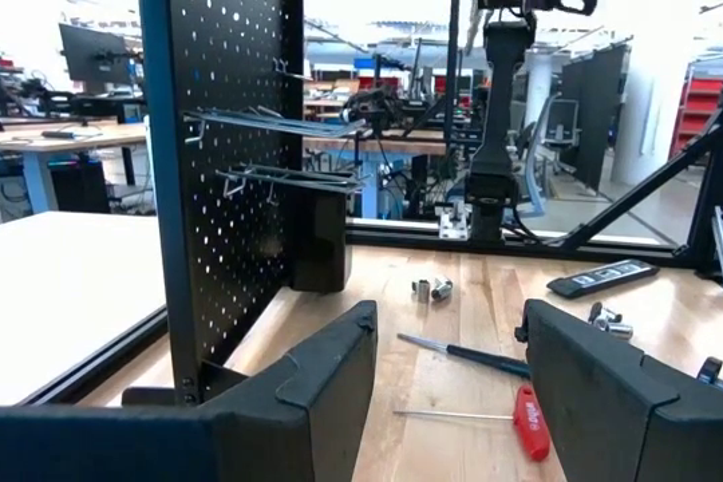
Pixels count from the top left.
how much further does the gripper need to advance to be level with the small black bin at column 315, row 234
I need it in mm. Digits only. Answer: 376
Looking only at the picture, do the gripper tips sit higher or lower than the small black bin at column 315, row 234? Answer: Lower.
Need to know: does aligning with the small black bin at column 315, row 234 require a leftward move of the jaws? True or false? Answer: True.
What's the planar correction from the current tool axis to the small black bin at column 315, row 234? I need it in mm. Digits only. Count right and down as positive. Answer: [-128, 104]
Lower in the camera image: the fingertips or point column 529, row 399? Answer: Point column 529, row 399.
